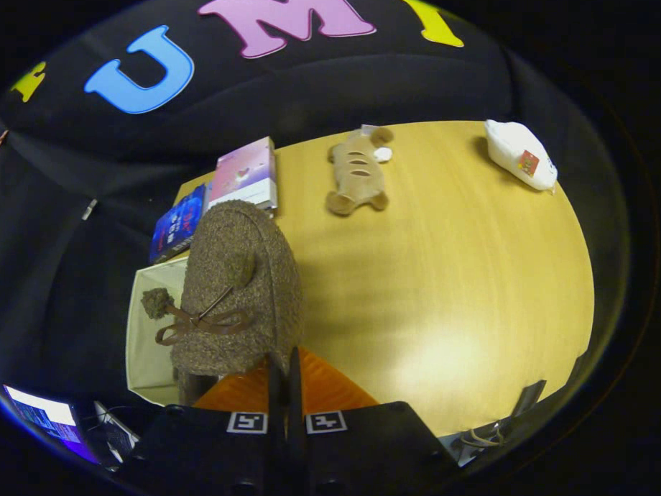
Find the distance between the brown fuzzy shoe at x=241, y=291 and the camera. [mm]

137mm, roughly.

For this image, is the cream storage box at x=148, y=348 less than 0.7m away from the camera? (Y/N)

Y

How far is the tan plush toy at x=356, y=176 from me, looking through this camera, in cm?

It's roughly 42.9cm from the lens.

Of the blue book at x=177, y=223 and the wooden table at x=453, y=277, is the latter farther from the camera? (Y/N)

N

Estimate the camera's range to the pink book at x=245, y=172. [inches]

About 19.3in.

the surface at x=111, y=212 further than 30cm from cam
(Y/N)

Y

